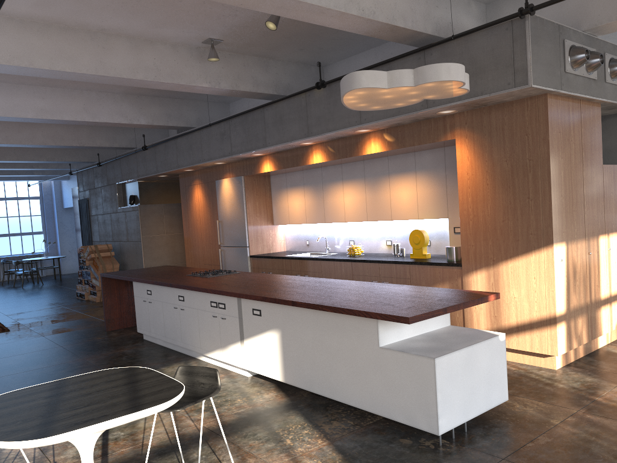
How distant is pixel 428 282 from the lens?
640 centimetres

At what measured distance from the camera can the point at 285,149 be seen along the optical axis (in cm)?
813

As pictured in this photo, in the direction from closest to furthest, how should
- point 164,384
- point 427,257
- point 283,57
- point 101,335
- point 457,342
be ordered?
point 164,384 < point 457,342 < point 427,257 < point 283,57 < point 101,335

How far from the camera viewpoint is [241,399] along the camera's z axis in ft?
16.7

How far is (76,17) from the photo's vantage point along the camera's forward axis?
570cm

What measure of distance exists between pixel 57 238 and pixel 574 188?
19.7 metres

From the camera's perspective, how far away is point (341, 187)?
8234mm

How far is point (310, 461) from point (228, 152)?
6.00 metres

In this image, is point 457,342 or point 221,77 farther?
point 221,77

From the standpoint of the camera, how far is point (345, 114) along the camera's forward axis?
21.4ft

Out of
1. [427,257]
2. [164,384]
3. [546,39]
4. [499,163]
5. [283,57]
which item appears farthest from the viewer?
[283,57]

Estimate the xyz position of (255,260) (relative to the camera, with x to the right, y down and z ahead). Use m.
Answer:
(-1.31, 0.29, 9.27)

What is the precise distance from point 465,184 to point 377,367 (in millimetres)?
2609

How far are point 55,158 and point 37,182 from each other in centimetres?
531

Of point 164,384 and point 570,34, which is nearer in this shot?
point 164,384

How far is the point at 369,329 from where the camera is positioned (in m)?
4.19

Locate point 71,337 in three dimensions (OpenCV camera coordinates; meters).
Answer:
(-4.14, 1.50, 8.50)

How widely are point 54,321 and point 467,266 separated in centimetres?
803

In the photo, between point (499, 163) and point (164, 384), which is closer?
point (164, 384)

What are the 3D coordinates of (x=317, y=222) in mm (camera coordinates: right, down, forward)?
(-230, -345, 8763)

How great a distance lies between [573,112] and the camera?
17.8ft

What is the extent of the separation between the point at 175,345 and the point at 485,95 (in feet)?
16.3

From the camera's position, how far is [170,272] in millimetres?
8145
